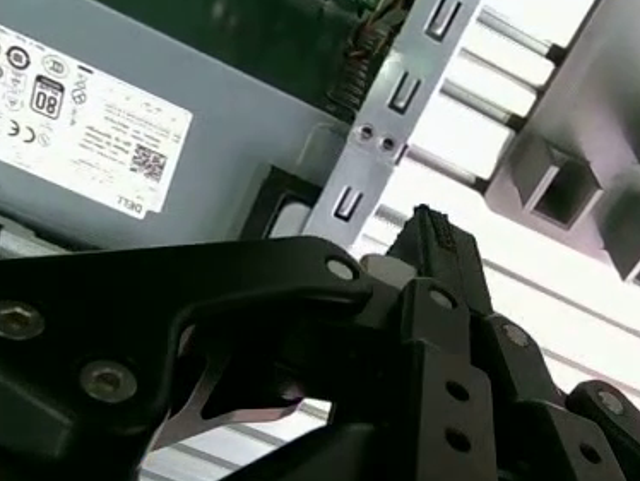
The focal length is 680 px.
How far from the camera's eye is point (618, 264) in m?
0.356

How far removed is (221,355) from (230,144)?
12.1 cm

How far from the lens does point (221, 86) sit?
0.687 feet

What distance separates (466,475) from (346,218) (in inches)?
5.37

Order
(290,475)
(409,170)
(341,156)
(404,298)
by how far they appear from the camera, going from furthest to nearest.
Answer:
(409,170) → (341,156) → (404,298) → (290,475)

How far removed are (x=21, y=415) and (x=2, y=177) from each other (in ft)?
0.584

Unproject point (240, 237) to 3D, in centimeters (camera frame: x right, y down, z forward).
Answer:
(-2.5, -0.1, 22.0)

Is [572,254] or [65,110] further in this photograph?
[572,254]

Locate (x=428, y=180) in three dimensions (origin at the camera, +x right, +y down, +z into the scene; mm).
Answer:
(61, -33, 380)

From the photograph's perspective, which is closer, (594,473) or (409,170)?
(594,473)

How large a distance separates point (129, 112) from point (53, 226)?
0.167 feet

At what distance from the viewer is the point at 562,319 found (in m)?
0.410

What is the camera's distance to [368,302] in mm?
121

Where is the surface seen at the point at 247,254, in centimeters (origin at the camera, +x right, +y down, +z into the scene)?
(-1.2, 0.2, 11.2)

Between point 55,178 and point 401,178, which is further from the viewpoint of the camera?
point 401,178

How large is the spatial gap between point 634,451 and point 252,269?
6.9 centimetres

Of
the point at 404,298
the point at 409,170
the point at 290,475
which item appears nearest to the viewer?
the point at 290,475

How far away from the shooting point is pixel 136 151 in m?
0.222

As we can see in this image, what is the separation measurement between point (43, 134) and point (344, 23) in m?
0.156

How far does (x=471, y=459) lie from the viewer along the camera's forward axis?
80mm

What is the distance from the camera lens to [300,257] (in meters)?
0.118

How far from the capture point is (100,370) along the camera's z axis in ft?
0.259

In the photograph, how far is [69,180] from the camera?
23.0 centimetres
